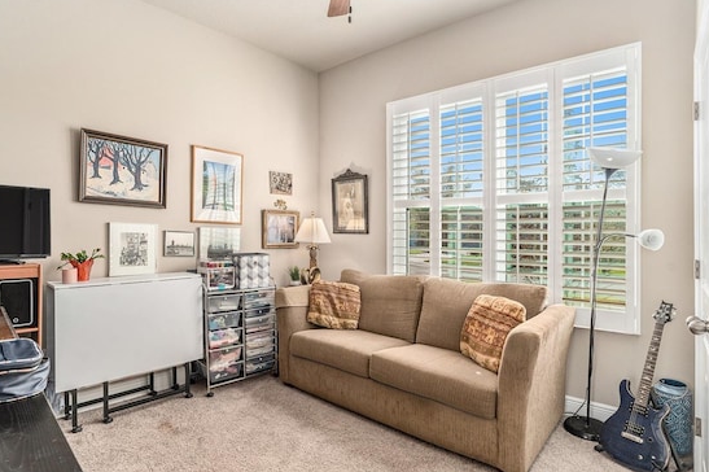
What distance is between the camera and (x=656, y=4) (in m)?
2.62

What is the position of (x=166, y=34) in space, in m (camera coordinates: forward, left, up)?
(3.30, 1.55, 1.66)

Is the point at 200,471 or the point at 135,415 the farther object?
the point at 135,415

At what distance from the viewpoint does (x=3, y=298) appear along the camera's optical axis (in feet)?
7.67

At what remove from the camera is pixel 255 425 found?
265cm

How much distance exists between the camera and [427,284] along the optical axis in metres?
3.25

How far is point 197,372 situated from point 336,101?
9.92 feet

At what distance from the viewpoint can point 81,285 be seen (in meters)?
2.53

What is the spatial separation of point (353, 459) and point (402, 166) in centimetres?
248

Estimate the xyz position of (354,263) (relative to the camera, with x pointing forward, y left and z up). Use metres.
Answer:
(4.25, 0.00, -0.29)

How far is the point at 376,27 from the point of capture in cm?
360

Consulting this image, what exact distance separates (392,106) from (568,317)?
238 centimetres

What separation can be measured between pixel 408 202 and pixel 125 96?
8.15 ft

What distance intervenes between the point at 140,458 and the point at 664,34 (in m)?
3.98

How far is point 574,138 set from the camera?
286 centimetres

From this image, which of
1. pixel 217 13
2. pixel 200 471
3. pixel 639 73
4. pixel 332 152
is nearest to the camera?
pixel 200 471

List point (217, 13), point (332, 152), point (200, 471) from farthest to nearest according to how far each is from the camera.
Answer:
1. point (332, 152)
2. point (217, 13)
3. point (200, 471)

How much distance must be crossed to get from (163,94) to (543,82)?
9.67 feet

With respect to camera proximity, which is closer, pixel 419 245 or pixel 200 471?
pixel 200 471

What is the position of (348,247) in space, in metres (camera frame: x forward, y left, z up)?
(4.31, 0.07, -0.11)

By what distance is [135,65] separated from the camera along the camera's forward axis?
10.3 feet

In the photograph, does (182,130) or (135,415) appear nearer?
(135,415)

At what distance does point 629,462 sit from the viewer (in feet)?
7.46
